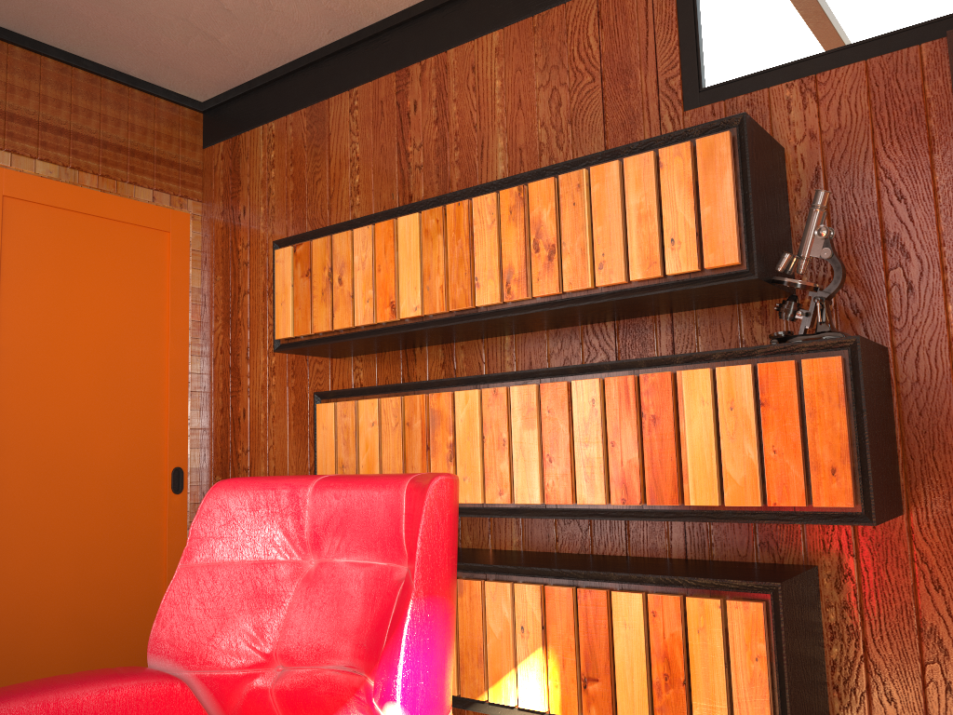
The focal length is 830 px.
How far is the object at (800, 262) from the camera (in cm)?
189.0
